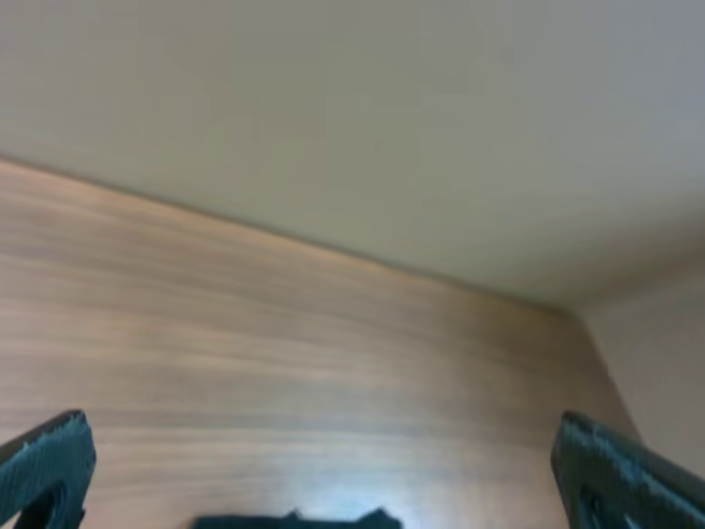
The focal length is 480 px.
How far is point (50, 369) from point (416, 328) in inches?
16.87

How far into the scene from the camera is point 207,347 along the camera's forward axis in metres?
0.434

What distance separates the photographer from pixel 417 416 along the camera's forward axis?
55.3 centimetres

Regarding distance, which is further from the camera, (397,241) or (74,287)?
(397,241)

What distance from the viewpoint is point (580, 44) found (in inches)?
15.97

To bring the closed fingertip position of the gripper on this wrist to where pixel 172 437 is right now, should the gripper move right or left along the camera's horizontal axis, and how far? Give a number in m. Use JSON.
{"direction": "left", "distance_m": 0.138}

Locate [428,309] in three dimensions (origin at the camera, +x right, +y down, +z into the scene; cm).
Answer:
(10.5, 6.3, 67.8)

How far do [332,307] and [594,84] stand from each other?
347 mm

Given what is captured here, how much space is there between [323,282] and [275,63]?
10.73 inches

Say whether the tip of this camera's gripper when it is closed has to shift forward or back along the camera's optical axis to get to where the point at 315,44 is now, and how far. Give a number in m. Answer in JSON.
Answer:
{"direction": "forward", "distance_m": 0.270}

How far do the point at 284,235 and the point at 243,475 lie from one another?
280 mm

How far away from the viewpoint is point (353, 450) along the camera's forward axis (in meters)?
0.473

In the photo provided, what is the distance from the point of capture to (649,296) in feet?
2.902

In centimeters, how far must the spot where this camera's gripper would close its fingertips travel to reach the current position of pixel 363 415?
42.9

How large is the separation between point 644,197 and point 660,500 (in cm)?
66.1

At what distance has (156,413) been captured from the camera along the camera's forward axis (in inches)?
14.75

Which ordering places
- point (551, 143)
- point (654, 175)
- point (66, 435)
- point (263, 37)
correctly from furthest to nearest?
1. point (654, 175)
2. point (551, 143)
3. point (263, 37)
4. point (66, 435)

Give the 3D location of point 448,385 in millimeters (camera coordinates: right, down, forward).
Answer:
(122, 155, 615)

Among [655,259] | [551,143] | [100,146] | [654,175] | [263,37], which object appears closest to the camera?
[263,37]

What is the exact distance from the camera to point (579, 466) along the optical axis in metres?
0.088

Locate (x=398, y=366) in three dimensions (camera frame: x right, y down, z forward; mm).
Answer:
(55, 123, 578)

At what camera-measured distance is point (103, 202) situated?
449 millimetres

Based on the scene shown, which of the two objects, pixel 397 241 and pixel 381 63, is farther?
pixel 397 241

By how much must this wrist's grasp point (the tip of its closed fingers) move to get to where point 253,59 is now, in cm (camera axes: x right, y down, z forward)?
(-7.2, -19.4, 27.3)

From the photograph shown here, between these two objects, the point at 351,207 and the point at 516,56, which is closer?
the point at 516,56

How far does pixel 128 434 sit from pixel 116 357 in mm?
63

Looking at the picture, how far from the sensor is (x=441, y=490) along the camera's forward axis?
514mm
